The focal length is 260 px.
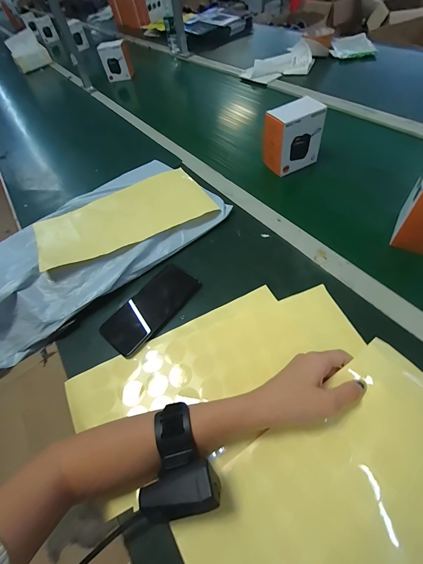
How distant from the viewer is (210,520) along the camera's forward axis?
25.9 cm

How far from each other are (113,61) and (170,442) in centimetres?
135.5

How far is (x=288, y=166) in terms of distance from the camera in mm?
562

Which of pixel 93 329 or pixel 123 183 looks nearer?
pixel 93 329

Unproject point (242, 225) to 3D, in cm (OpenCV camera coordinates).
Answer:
(5.8, -10.5, 48.9)

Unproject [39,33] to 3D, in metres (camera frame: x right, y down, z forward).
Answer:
(-1.102, -1.592, 1.659)

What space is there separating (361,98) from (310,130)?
0.510 m

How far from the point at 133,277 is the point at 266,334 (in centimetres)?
23.6

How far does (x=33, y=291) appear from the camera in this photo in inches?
16.00

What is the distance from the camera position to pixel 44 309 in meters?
0.405

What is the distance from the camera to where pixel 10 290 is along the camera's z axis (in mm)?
393

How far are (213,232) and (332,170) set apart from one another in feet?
1.603

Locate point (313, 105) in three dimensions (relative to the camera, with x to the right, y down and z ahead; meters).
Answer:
(0.202, -0.348, 0.515)

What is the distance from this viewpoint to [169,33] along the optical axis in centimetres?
114.4

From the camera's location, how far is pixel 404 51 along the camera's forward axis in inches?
33.84

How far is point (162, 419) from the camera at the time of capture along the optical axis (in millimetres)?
266

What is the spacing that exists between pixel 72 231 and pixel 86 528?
1.071m

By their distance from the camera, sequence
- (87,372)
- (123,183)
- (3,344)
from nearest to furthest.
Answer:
(87,372), (3,344), (123,183)

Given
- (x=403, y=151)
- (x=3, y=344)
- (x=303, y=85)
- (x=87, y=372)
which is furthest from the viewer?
(x=303, y=85)

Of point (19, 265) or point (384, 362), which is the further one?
point (19, 265)

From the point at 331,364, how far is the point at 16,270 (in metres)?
0.480

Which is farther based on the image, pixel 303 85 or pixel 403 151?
pixel 303 85

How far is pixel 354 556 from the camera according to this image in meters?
0.229
